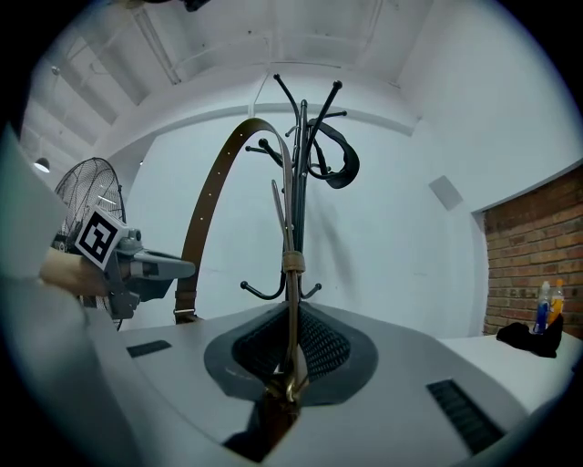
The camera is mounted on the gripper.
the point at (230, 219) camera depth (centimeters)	63.0
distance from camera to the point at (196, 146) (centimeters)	74.1
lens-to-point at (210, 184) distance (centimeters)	21.8
